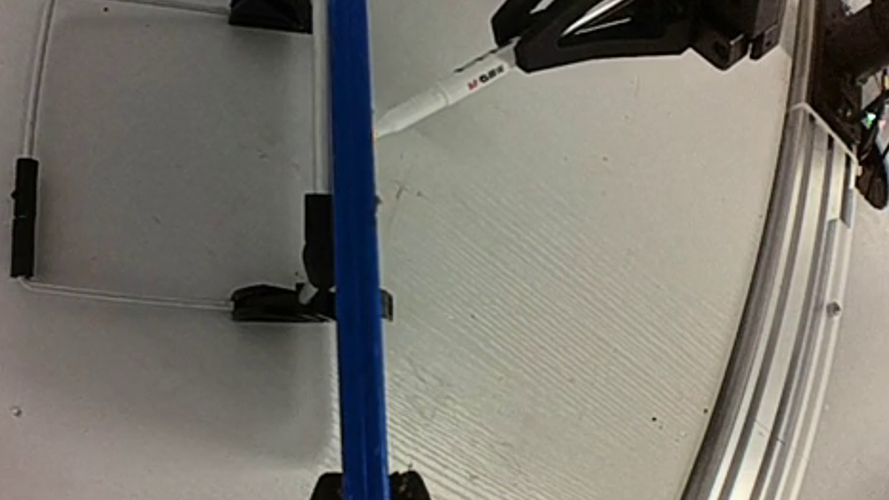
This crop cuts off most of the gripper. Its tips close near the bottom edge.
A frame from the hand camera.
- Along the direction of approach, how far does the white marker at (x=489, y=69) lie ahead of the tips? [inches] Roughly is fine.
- It's 6 inches.
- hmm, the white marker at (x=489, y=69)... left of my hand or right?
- Hmm, right.
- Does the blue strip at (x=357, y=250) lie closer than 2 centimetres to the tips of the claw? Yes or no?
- No.
